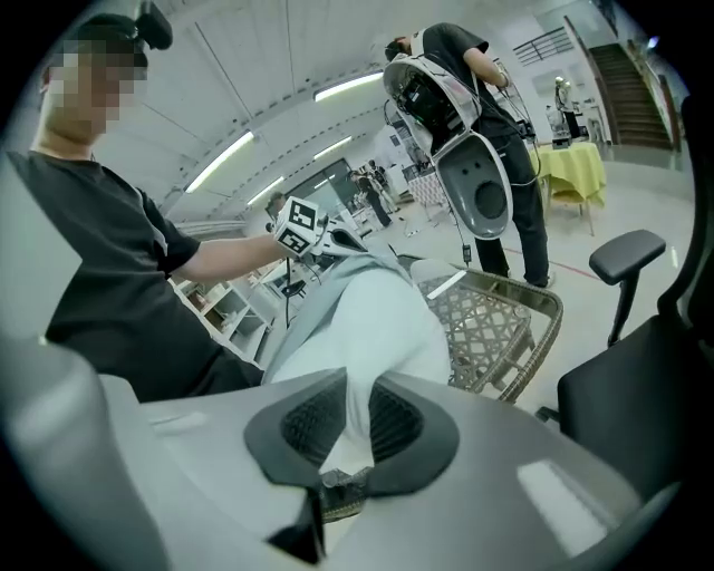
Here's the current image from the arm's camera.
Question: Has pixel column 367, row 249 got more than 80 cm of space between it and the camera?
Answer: No.

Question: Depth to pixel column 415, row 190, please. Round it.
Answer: 247 cm.

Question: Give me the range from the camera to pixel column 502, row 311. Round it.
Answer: 29 cm.

